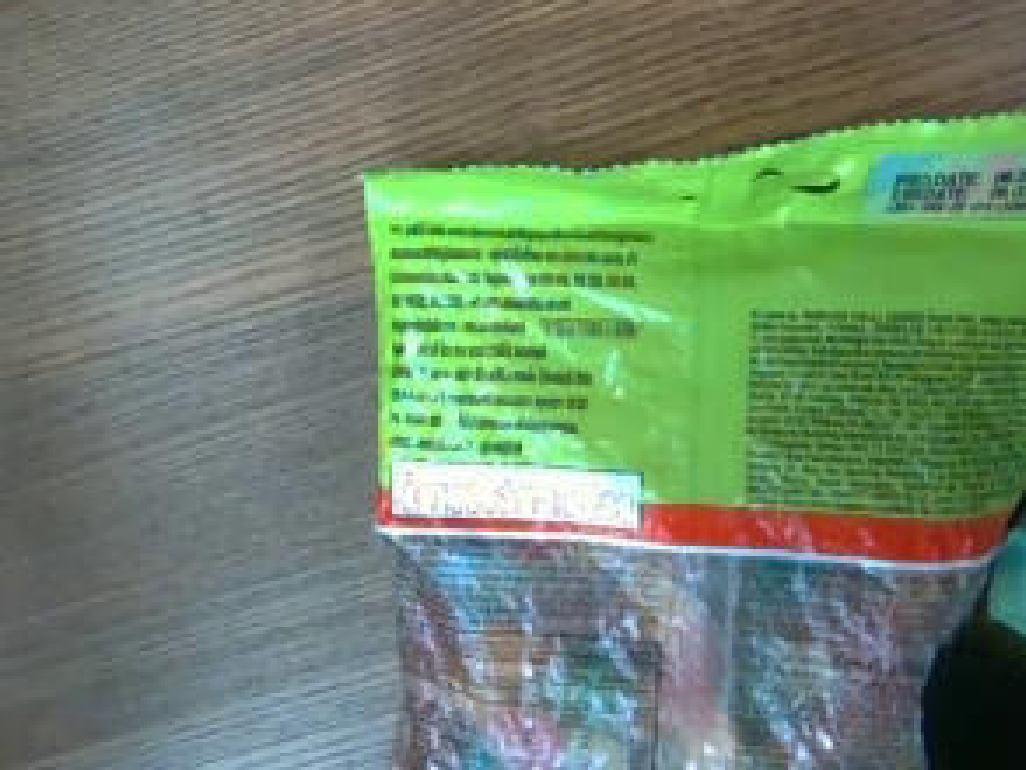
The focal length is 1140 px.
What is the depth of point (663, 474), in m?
0.222
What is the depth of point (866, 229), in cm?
21.4
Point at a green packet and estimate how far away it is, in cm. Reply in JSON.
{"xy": [726, 348], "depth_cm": 22.0}
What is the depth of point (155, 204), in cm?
26.1
